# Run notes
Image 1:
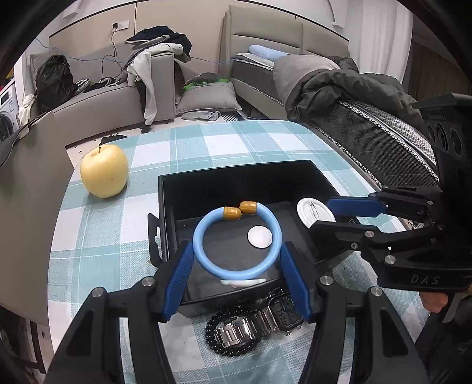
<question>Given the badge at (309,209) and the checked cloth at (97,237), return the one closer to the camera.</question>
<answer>The badge.</answer>
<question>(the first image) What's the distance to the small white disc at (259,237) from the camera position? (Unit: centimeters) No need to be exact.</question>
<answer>21 centimetres.</answer>
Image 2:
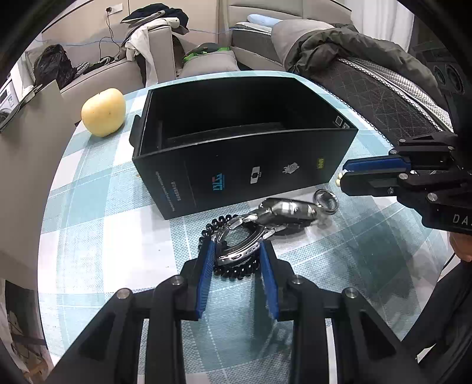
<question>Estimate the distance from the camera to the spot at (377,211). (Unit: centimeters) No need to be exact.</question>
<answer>16 centimetres.</answer>
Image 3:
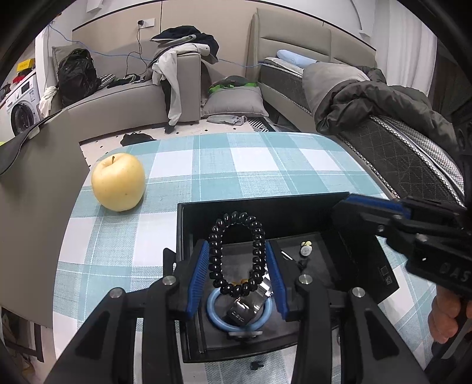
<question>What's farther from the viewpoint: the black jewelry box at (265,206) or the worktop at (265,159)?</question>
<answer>The worktop.</answer>
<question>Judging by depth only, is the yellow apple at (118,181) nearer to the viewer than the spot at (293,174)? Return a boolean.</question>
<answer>True</answer>
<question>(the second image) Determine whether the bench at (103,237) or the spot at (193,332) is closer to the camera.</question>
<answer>The spot at (193,332).</answer>
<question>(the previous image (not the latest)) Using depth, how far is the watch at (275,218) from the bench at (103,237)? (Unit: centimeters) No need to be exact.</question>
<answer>15 centimetres.</answer>
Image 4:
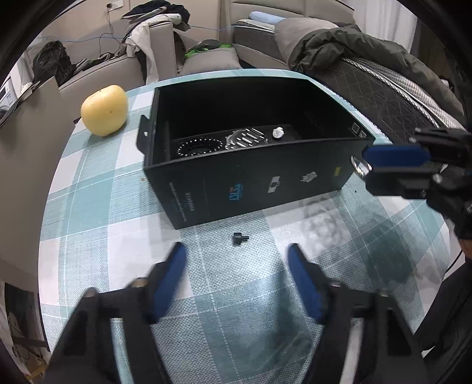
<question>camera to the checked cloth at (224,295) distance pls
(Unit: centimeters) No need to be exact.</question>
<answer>12 centimetres.</answer>
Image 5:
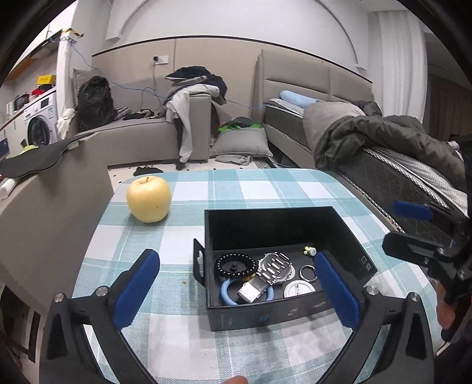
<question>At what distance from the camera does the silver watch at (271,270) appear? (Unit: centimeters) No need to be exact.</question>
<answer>20 centimetres.</answer>
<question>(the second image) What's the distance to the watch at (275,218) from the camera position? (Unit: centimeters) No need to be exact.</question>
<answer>12 centimetres.</answer>
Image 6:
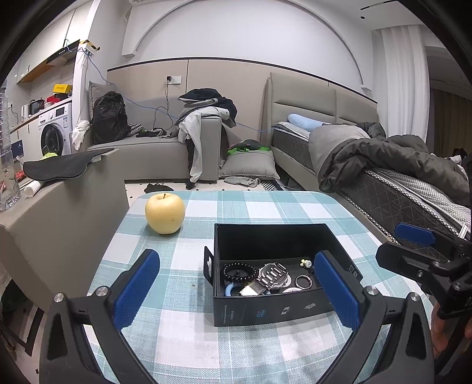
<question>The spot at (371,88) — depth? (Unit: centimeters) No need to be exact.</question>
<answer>169 centimetres.</answer>
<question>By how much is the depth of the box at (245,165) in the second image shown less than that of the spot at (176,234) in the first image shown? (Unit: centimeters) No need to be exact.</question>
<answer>7 centimetres.</answer>
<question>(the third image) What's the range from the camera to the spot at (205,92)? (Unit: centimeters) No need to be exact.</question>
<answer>152 centimetres.</answer>
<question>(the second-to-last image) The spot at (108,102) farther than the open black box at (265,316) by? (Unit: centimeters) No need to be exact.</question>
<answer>91 centimetres.</answer>
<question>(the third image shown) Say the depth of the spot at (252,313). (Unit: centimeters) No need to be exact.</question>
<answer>13 centimetres.</answer>
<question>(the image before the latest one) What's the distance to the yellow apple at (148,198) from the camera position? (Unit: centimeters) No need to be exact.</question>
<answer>24 centimetres.</answer>
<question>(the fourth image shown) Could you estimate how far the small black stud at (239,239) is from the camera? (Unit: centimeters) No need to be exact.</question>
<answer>13 centimetres.</answer>
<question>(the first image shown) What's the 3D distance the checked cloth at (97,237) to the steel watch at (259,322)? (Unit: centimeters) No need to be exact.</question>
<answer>21 centimetres.</answer>
